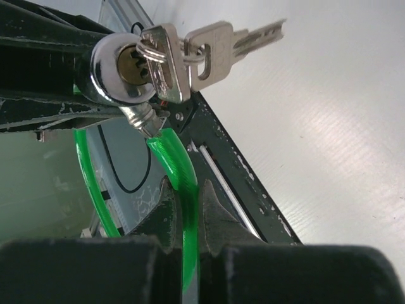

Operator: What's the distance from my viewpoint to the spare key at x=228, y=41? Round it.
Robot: ~9 cm
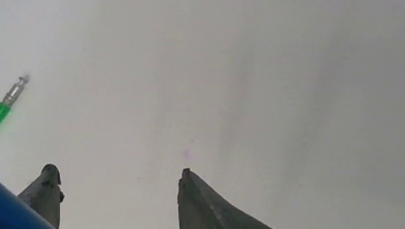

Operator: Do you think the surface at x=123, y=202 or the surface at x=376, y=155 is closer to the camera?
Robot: the surface at x=376, y=155
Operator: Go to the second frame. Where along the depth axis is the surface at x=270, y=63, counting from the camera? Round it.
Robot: ~32 cm
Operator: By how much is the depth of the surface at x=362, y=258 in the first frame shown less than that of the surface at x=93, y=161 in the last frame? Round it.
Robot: 31 cm
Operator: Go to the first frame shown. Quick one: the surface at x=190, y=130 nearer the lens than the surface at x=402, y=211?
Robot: no
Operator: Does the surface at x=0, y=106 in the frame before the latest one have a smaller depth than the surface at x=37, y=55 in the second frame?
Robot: yes
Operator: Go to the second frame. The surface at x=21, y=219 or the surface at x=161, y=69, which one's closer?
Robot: the surface at x=21, y=219
